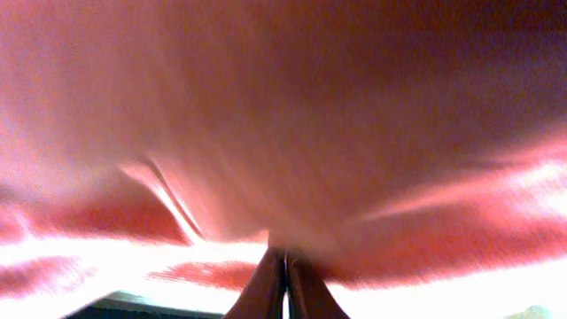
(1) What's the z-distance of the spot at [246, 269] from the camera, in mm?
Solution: 102 millimeters
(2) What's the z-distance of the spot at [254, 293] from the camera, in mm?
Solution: 63 millimeters
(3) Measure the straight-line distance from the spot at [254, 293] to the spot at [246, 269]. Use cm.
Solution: 4.1 centimeters
